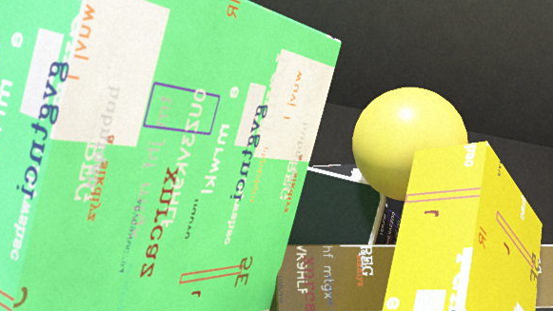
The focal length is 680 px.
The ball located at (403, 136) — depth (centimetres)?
37.1 cm

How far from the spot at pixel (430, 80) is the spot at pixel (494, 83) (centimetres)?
4.8 cm

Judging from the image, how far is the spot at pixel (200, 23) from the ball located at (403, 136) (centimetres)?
15.9 cm

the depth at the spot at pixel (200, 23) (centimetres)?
25.0 cm

